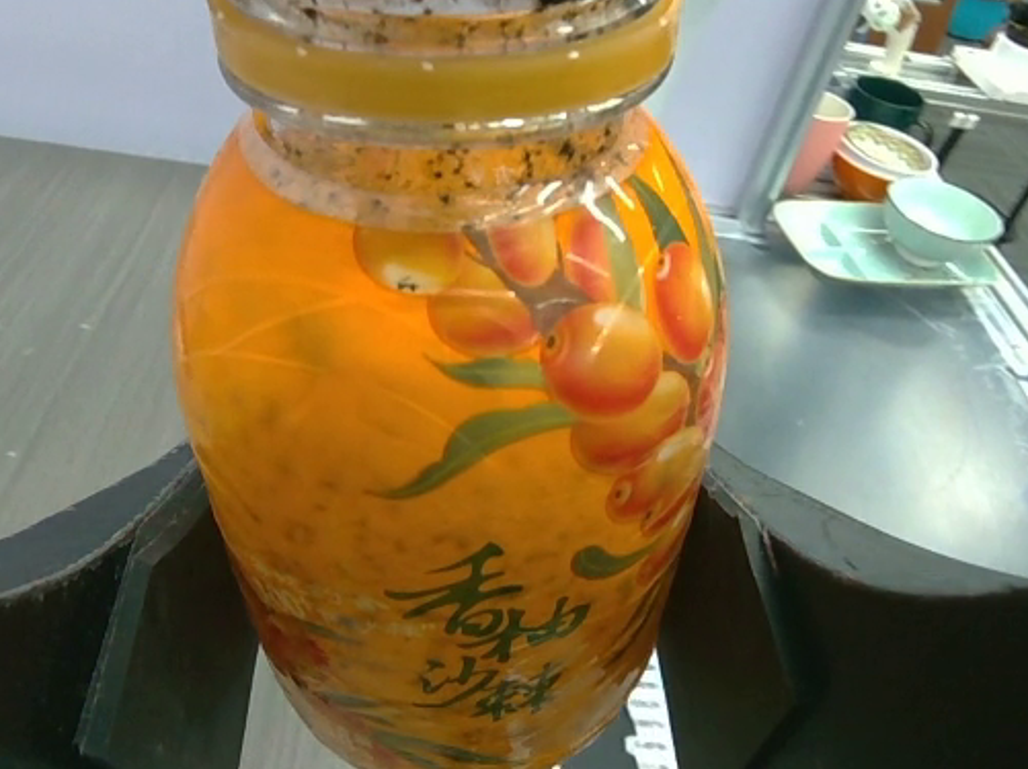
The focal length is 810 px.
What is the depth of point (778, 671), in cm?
7.4
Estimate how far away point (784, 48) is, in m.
0.743
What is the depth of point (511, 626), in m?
0.088
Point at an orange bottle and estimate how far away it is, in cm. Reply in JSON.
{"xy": [452, 304], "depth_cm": 6.9}
